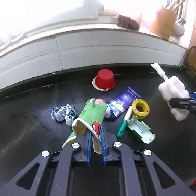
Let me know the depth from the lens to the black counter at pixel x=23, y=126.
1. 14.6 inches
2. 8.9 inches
2.
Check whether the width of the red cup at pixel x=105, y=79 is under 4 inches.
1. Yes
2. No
1.
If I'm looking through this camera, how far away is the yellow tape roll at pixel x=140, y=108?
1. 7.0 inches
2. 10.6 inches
2.
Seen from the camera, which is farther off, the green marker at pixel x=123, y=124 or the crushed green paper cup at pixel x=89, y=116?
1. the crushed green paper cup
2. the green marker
2.
